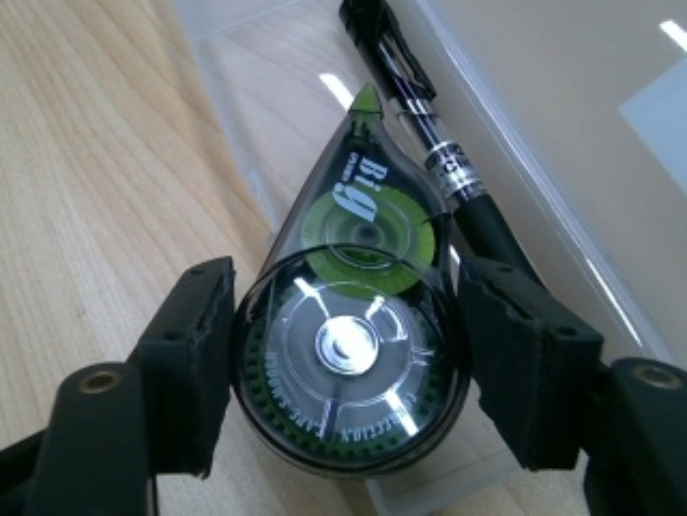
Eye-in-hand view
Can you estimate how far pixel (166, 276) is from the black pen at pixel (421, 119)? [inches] 3.6
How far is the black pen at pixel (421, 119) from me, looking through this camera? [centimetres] 14.6
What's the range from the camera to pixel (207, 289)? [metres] 0.082
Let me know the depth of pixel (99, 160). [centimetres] 15.4
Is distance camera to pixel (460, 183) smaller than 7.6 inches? yes
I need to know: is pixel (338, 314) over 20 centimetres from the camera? no
